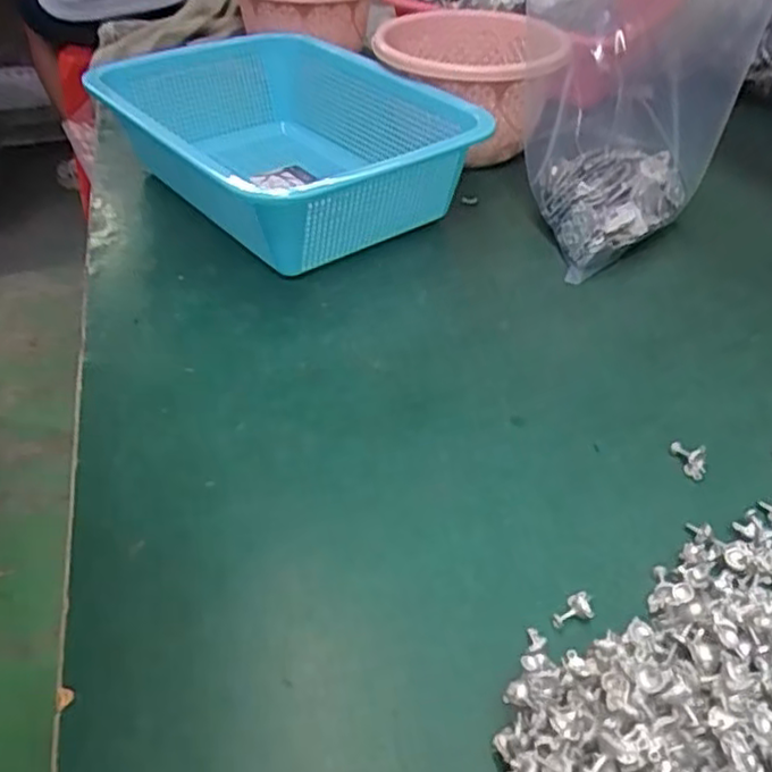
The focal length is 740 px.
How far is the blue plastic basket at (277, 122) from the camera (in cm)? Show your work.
Opposite edges: (92, 68), (440, 218)
Physical size ≈ 26.5 cm
Apparent size = √((440 − 92)² + (218 − 68)²) = 379 px
Depth = focal length × physical size / apparent size = 740 × 26.5 / 379 = 51.7 cm
